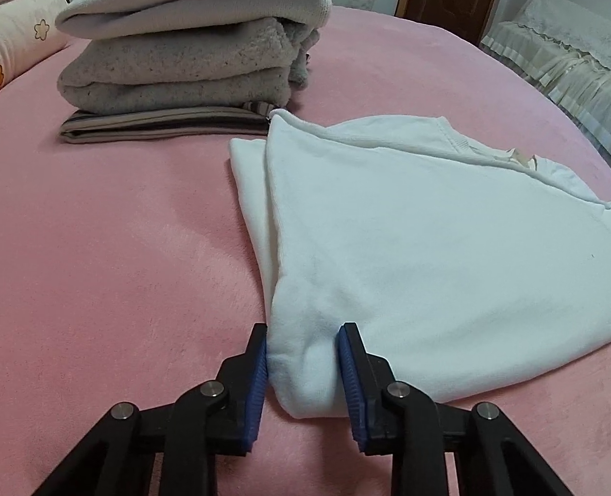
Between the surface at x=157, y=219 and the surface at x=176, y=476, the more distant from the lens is the surface at x=157, y=219.
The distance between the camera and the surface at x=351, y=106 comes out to 29 cm.
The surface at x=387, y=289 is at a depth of 14 cm.
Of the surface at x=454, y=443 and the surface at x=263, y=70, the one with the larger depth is the surface at x=263, y=70.
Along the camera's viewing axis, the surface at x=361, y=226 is 16 cm out.
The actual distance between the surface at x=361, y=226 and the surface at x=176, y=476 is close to 14 cm.
